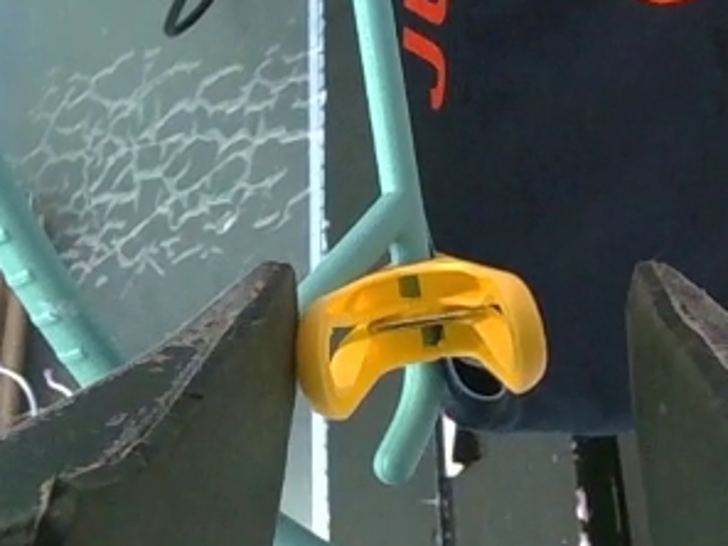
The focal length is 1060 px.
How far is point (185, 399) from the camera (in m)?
0.095
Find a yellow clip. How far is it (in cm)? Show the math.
Location: (431, 311)
Endpoints: (299, 351), (540, 315)
Span in pixels = sqrt((540 - 299)^2 + (351 - 315)^2) = 244 px
Physical span: about 3.0 cm
Depth = focal length * physical span / span in pixels = 1060 * 3.0 / 244 = 13.0 cm
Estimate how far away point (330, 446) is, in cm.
44.6
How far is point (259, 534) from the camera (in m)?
0.110
